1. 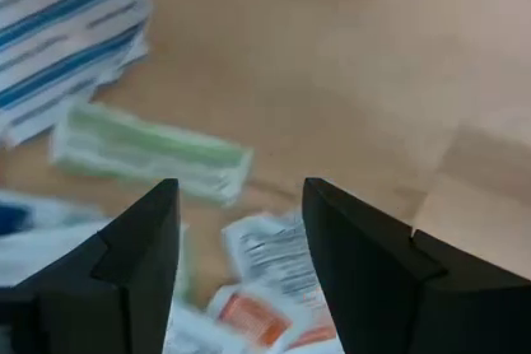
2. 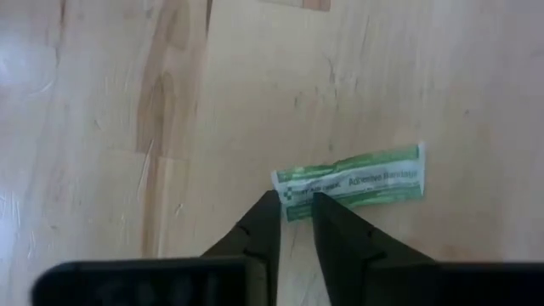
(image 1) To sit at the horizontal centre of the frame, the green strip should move right.
